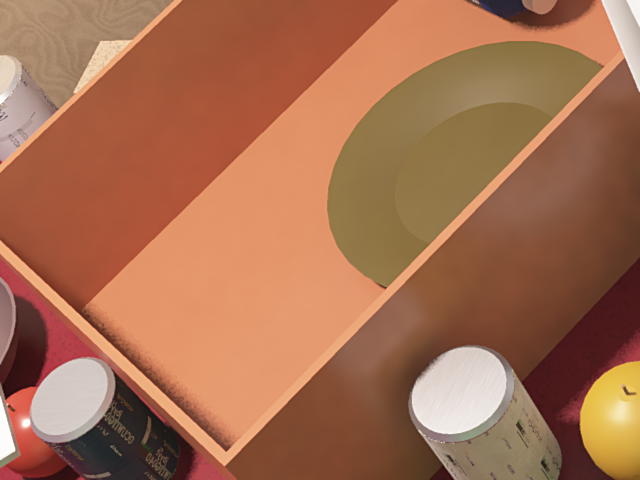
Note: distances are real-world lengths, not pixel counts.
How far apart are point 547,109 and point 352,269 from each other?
0.207 m

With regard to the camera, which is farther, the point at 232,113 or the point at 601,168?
the point at 232,113

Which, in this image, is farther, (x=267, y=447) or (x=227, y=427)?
(x=227, y=427)

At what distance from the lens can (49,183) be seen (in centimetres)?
132.6

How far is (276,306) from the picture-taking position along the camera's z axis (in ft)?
4.296

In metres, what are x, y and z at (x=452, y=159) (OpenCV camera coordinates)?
(0.110, -0.067, 1.319)

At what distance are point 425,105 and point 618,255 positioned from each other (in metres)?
0.261

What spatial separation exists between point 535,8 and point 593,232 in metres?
0.279

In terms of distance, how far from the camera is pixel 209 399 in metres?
1.280

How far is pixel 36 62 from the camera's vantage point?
1985 mm

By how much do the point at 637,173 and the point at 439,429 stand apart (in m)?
0.251

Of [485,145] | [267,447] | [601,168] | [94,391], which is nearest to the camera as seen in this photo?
[267,447]

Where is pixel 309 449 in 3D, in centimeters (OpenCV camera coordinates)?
(-0.7, 13.9, 105.6)

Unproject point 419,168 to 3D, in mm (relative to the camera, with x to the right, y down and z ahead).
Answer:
(83, -60, 1329)

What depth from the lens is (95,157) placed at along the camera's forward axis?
134.3 cm

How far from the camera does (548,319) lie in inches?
45.42

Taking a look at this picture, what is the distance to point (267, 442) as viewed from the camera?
102.8 centimetres

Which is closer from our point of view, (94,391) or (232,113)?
(94,391)

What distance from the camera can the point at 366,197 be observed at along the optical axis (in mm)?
1325

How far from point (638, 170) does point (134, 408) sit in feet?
1.357

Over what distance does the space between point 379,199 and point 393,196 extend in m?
0.012

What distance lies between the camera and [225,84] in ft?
4.572

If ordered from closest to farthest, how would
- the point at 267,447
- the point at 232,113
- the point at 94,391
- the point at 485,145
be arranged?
the point at 267,447 → the point at 94,391 → the point at 485,145 → the point at 232,113
